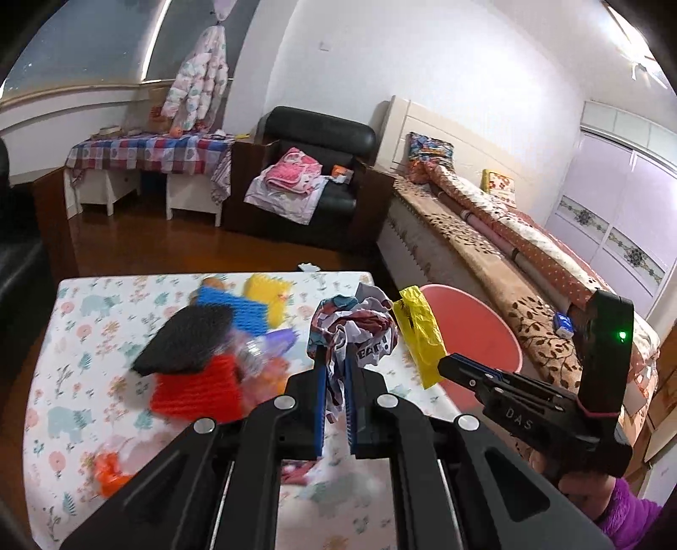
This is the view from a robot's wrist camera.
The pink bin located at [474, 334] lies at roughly four hundred sixty-seven millimetres from the camera.
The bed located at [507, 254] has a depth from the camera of eight hundred sixty-three millimetres.
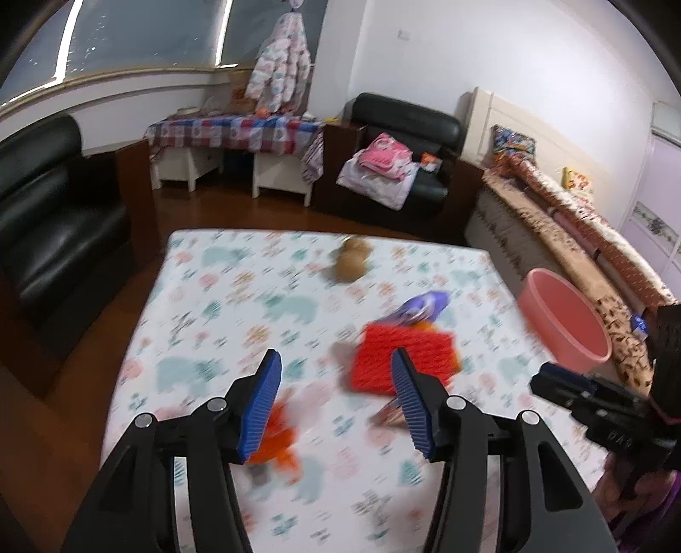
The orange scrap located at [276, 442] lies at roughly one hundred forty-five millimetres from the camera.
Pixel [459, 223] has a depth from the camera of one thousand three hundred eighty-nine millimetres.
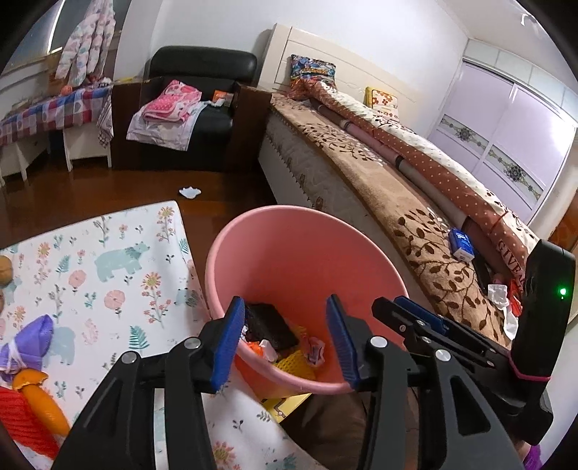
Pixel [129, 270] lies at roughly one hundred eighty-six millimetres from the camera.
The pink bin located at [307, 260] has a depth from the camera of three hundred twenty-eight millimetres.
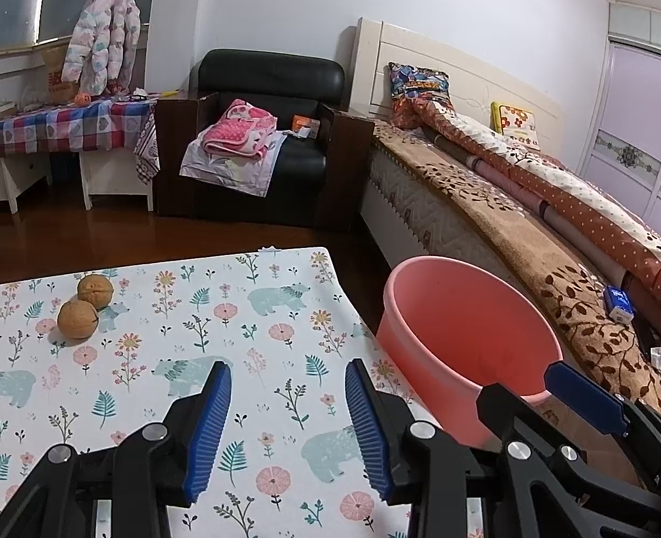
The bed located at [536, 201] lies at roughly eight hundred sixteen millimetres from the camera.
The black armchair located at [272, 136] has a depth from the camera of one thousand three hundred forty-six millimetres.
